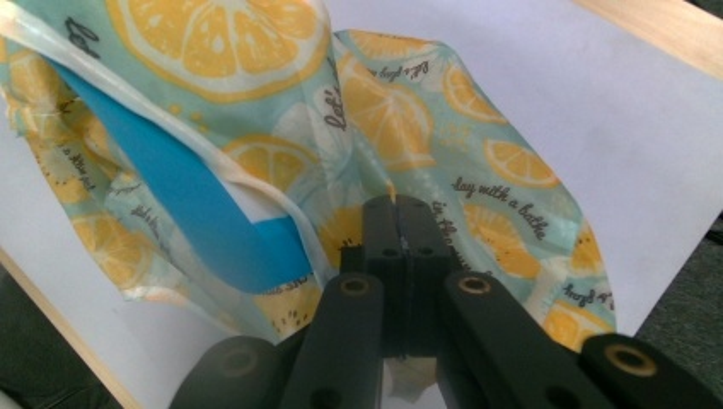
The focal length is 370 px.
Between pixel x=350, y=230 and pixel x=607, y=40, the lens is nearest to pixel x=350, y=230.
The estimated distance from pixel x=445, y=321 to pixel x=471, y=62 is 305 millimeters.
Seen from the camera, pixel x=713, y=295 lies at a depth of 874 millimeters.
